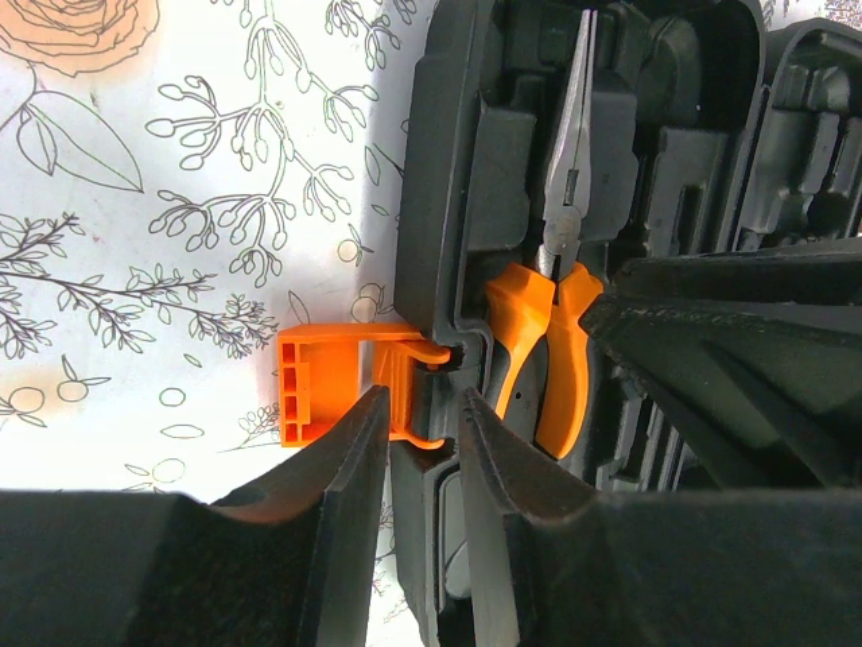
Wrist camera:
### To put the orange latch at (318, 353) at the black case at (729, 127), which way in the frame must it move? Answer with up or down.
Up

### Can you say whether the black case at (729, 127) must move left to come in line with the gripper, which is not moving? Answer yes or no.
Yes

### Is the orange latch at (318, 353) positioned right of where the gripper is? Answer yes or no.
No

